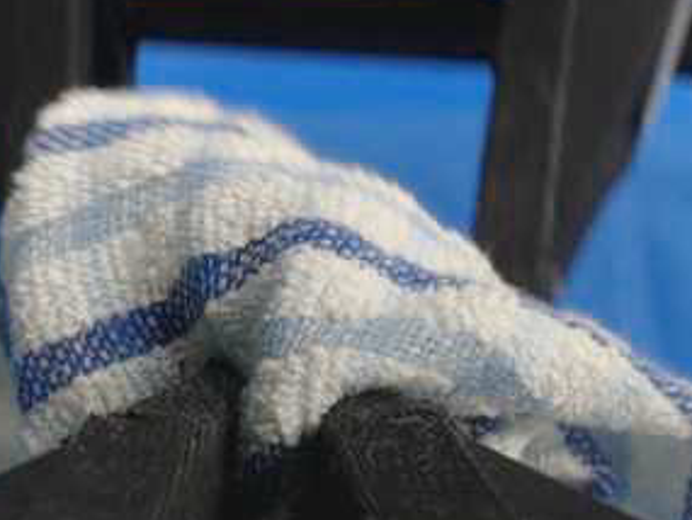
3D distance between point (x=411, y=181) and point (x=428, y=147) (millimeters) = 18
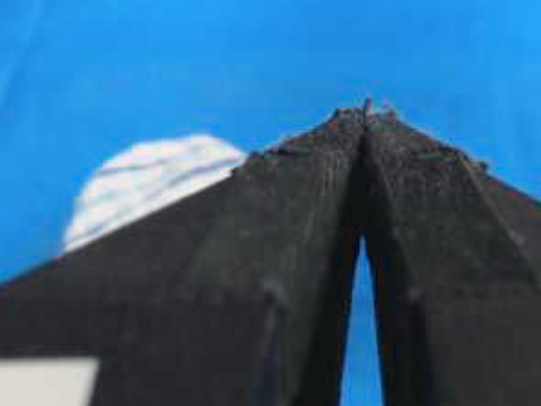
3D distance between point (x=464, y=133) and point (x=303, y=96) (millimeters) = 87
